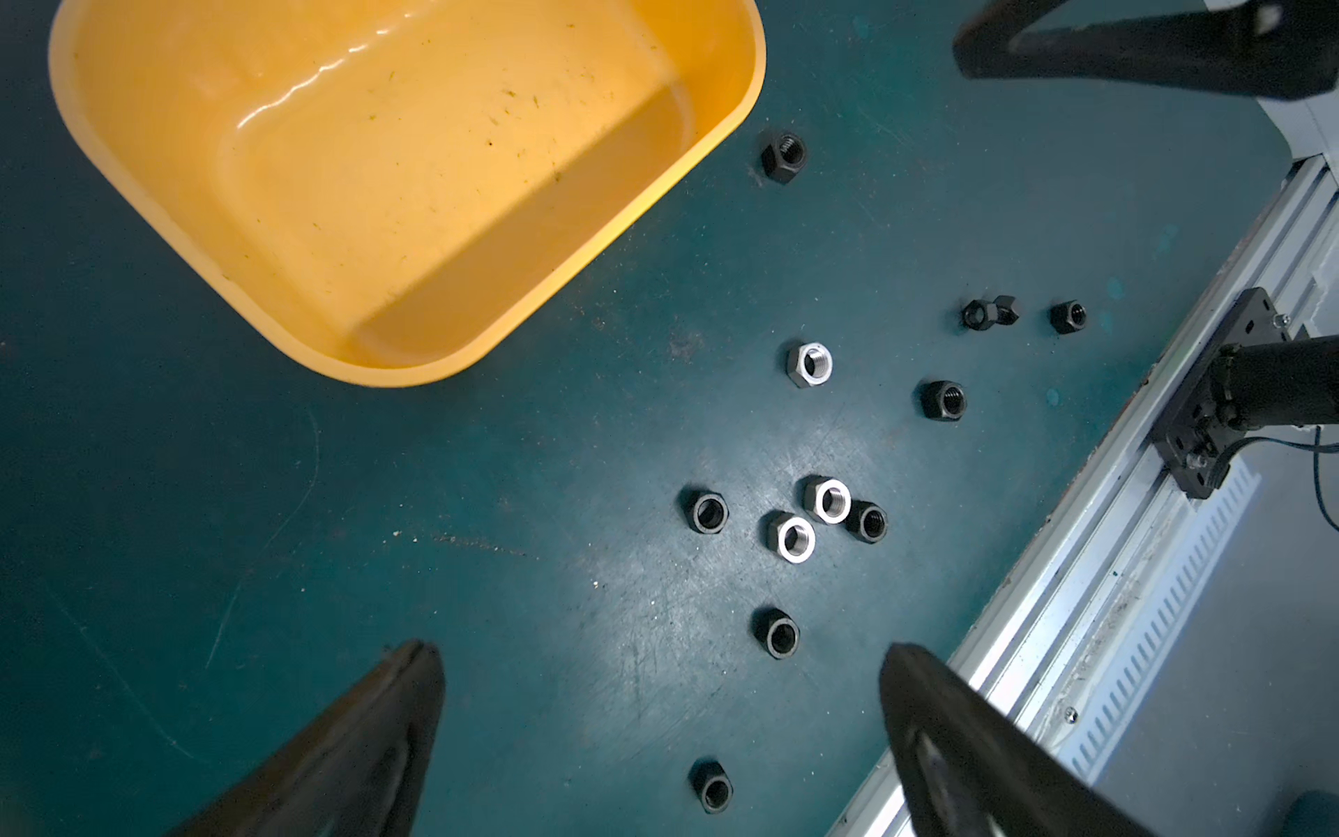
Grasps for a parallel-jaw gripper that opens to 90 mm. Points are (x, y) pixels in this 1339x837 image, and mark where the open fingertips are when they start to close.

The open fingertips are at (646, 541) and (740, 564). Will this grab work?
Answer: No

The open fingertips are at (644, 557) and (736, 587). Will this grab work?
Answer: No

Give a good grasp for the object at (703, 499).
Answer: [[690, 552], [715, 471]]

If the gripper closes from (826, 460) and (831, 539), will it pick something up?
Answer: Yes

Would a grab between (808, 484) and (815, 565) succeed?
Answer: No

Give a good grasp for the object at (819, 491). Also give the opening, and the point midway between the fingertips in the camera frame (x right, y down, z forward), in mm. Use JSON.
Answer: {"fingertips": [[812, 455], [835, 543]], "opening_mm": 52, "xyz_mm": [97, 53, 281]}

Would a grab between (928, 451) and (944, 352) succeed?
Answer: Yes

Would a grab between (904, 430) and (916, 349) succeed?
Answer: No

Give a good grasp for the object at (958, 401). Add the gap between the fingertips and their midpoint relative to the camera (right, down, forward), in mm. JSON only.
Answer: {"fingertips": [[935, 365], [944, 440]], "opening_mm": 47, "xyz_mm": [184, -1, 311]}

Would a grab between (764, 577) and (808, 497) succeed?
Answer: No

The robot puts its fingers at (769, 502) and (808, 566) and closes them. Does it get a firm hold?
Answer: Yes

